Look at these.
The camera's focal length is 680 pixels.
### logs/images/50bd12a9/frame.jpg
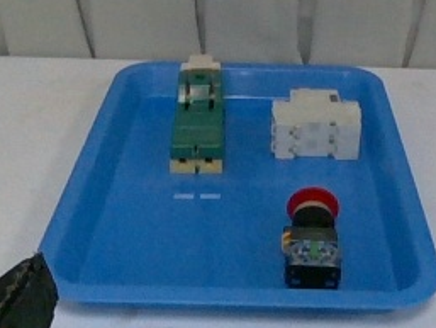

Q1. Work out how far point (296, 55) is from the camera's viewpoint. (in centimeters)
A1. 73.1

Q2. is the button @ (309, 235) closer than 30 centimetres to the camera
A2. No.

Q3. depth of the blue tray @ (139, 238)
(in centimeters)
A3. 50.9

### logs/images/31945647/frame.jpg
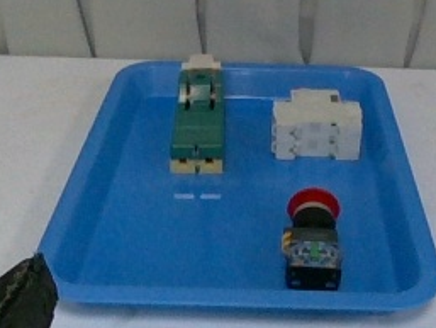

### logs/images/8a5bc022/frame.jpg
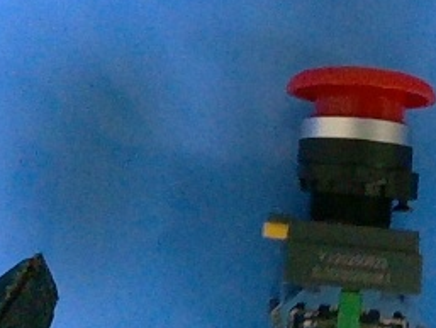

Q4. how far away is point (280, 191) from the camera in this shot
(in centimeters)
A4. 19.0

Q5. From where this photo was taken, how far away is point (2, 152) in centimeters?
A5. 19.8

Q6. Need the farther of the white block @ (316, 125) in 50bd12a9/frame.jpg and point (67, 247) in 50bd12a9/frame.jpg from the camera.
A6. white block @ (316, 125) in 50bd12a9/frame.jpg

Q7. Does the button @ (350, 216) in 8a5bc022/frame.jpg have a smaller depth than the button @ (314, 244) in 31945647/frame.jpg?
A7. Yes.

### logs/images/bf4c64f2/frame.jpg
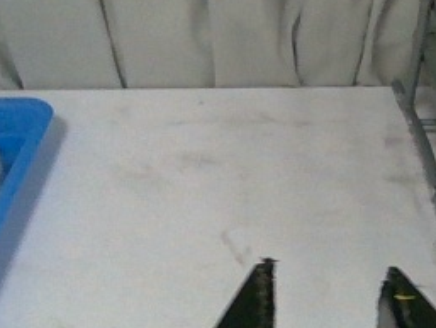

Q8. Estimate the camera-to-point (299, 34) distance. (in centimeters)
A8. 63.7

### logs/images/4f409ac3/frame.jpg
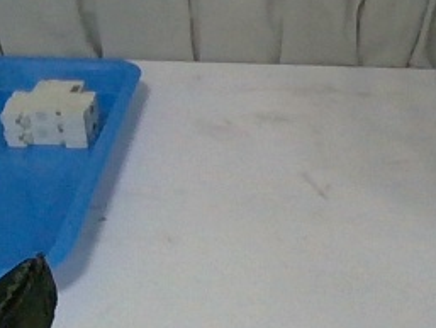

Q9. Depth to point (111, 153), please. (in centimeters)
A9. 61.0

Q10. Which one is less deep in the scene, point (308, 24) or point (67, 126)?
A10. point (67, 126)

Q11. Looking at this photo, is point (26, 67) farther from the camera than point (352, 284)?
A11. Yes.

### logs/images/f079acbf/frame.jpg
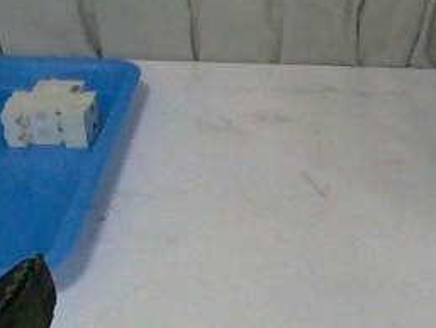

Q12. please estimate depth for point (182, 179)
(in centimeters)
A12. 57.7

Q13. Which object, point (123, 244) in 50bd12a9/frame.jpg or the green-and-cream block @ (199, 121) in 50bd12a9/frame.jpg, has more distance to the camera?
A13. green-and-cream block @ (199, 121) in 50bd12a9/frame.jpg

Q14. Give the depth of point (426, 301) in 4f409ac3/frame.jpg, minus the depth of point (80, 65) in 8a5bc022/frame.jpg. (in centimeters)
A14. 25.7

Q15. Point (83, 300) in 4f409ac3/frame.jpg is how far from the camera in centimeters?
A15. 46.5

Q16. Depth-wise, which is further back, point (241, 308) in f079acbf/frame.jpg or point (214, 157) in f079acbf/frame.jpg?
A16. point (214, 157) in f079acbf/frame.jpg

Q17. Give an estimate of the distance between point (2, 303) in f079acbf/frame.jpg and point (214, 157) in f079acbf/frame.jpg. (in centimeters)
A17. 51.9

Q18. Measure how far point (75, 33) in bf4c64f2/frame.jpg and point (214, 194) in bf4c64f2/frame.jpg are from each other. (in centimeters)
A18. 21.8

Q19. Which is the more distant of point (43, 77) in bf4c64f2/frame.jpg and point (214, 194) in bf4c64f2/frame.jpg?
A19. point (43, 77) in bf4c64f2/frame.jpg

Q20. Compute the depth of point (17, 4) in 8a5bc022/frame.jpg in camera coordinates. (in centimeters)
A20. 20.5

